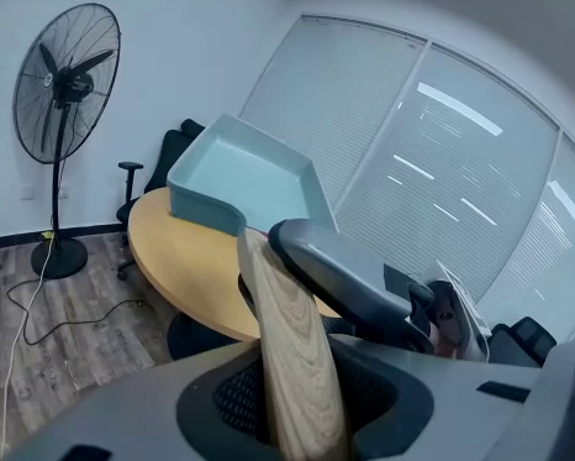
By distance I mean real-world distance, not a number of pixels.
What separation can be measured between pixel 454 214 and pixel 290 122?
1.158 meters

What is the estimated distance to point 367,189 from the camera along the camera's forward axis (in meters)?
1.019

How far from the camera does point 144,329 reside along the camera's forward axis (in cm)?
77.1

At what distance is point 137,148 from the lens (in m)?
1.057

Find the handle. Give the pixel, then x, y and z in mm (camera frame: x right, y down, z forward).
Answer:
[293,362], at (2, 60, 73)

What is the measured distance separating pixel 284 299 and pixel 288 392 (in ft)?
0.150

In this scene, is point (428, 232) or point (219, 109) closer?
point (428, 232)

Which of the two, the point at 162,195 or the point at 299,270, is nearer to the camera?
the point at 299,270

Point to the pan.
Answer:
(238,184)

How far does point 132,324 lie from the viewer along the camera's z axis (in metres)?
0.757

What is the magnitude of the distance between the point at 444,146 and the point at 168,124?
1.755m

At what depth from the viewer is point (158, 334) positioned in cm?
78.6

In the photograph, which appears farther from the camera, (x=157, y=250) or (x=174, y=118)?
(x=174, y=118)

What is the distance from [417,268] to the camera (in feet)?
3.002

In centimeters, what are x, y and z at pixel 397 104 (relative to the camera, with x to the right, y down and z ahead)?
(64.1, -76.2, 90.1)

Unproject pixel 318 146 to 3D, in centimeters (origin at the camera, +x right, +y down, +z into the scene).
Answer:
(19.4, -53.1, 111.9)

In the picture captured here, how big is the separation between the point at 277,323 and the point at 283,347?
0.042ft

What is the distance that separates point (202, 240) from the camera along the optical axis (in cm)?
49.9

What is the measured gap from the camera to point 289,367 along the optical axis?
70 millimetres
